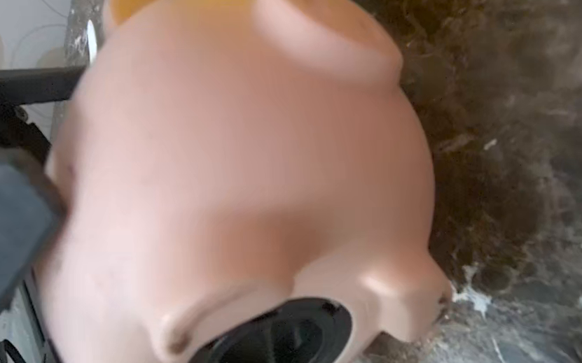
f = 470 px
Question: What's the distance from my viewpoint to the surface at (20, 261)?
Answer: The depth is 9.9cm.

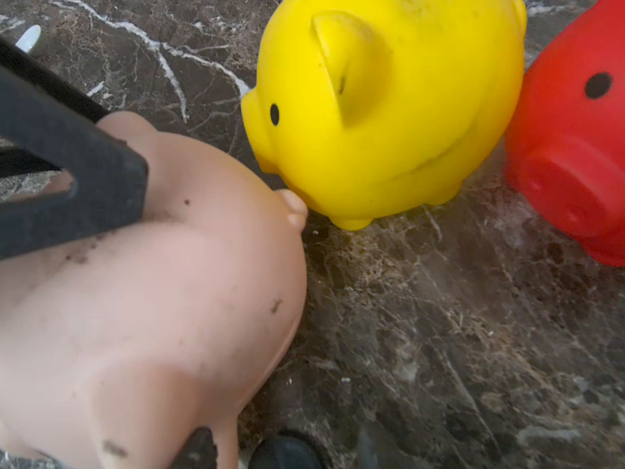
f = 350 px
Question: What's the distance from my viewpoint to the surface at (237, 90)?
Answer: The depth is 25.3cm.

